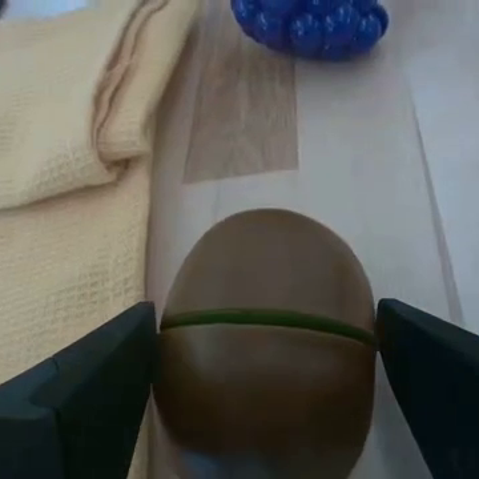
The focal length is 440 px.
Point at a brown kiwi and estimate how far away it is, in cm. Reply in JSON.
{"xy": [264, 338], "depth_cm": 8.0}
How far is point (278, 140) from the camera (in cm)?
17.0
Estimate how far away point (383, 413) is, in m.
0.110
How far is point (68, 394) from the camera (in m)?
0.062
